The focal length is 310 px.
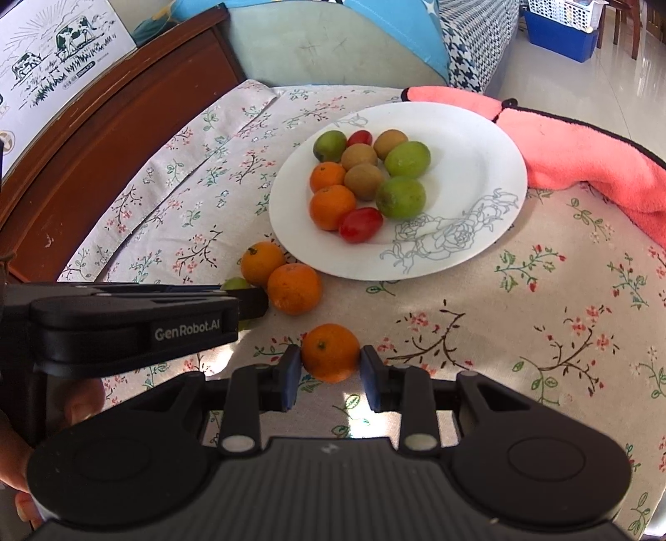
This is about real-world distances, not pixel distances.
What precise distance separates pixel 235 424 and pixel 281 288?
12.6cm

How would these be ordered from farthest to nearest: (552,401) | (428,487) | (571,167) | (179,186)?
(179,186)
(571,167)
(552,401)
(428,487)

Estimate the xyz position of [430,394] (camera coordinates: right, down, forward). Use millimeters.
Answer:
(28, 31, 77)

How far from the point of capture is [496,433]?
0.180 ft

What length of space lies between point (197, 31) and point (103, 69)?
14.2 centimetres

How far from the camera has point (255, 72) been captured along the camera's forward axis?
1.359ft

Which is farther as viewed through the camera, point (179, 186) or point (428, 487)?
point (179, 186)

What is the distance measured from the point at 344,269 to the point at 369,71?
0.992 feet

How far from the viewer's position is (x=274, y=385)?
0.095 metres

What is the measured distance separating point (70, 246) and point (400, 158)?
38.5 centimetres

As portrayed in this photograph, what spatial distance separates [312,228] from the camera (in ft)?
0.733

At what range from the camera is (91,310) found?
71mm

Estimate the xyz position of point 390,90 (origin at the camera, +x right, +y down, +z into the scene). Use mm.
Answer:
(77, -235, 329)

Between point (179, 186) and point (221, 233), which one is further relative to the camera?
point (179, 186)

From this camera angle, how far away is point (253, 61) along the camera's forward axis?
0.396 meters

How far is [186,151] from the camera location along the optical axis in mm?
350

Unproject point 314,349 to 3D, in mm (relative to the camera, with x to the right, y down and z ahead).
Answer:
(-7, 31, 137)

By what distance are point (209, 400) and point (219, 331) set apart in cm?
4.0

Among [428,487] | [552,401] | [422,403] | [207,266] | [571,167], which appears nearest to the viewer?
[428,487]

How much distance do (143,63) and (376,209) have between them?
0.352m

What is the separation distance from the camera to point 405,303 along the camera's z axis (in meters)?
0.180

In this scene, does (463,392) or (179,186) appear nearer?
(463,392)

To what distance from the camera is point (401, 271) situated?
0.177 m
